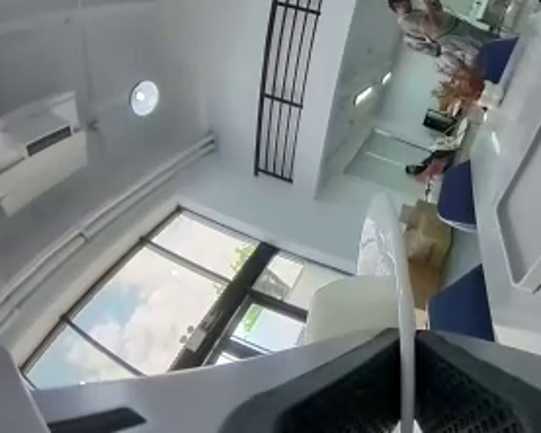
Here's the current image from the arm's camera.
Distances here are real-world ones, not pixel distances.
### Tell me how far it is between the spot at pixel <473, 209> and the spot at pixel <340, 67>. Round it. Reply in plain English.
4.0 m

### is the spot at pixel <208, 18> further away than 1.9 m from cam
Yes.

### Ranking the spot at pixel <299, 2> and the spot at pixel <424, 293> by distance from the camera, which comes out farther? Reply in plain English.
The farther one is the spot at pixel <299, 2>.

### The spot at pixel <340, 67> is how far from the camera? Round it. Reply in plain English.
Roughly 4.1 m from the viewpoint.

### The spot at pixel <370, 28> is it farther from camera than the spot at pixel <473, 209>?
Yes.

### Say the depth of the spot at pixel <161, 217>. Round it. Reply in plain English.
I'd estimate 5.6 m.

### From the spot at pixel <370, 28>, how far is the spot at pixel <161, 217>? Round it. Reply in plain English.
About 4.8 m, straight-line.

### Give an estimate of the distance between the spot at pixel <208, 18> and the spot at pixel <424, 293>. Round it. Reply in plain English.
My estimate is 5.4 m.

